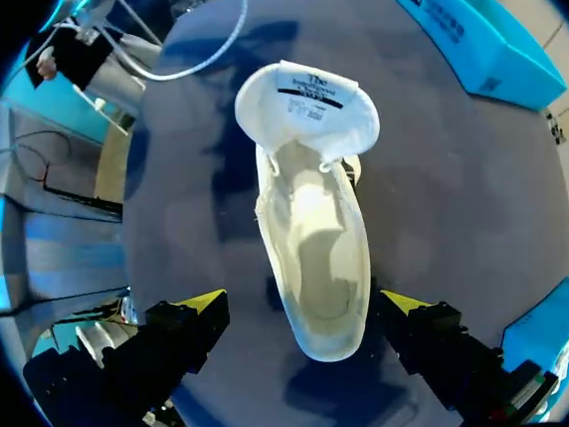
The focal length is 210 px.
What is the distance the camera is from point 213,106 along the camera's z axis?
0.965 ft

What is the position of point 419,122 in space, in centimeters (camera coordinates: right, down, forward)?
(18.1, -12.7, 22.4)

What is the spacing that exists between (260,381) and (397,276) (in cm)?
24.2

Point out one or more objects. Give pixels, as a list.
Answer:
- shoe (314,242)

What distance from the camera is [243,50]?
305 mm

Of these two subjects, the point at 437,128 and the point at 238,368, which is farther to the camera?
the point at 238,368

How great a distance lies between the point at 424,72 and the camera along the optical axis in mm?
228

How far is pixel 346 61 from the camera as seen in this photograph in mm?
258

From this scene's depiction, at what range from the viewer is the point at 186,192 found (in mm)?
282

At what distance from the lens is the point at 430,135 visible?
0.718ft

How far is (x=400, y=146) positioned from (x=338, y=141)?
0.160 metres

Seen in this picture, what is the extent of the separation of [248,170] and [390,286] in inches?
8.92

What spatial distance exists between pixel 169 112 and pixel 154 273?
0.282 meters

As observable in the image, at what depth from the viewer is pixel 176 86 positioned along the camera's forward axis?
12.88 inches

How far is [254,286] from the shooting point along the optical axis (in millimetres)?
246

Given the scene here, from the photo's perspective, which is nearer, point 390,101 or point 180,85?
point 390,101

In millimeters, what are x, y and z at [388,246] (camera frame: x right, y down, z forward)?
(119, 38, 218)

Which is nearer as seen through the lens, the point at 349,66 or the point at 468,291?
the point at 468,291
